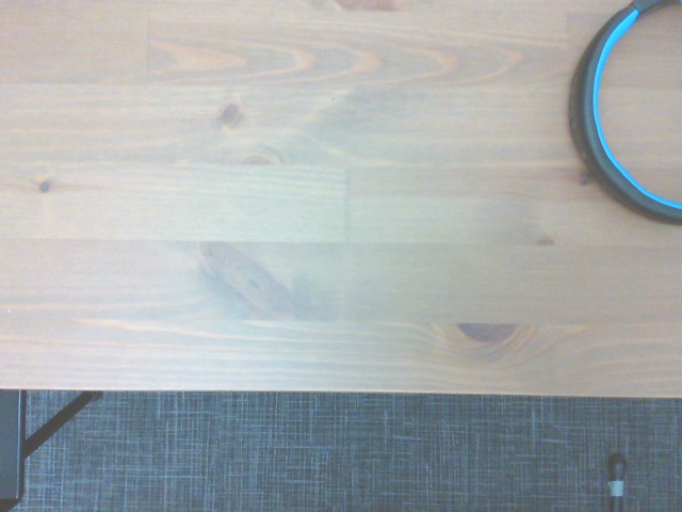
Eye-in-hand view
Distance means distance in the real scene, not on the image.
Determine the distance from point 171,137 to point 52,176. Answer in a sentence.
From point 171,137 to point 52,176 it is 72 mm.
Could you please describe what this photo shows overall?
A light wooden surface with visible grain and knots fills most of the view, with a curved black and blue band at the upper right. Below the edge of the wood is a grey woven-looking floor, with dark objects at the lower left and lower right.
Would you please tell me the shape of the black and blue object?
It is curved like an arc.
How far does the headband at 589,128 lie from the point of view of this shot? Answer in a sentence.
The headband at 589,128 has a depth from the camera of 348 mm.
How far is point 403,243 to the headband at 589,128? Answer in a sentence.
The real-world distance between point 403,243 and the headband at 589,128 is approximately 117 mm.
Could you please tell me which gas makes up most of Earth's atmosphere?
Nitrogen
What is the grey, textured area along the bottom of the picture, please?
It looks like a floor with a woven or carpet-like covering.
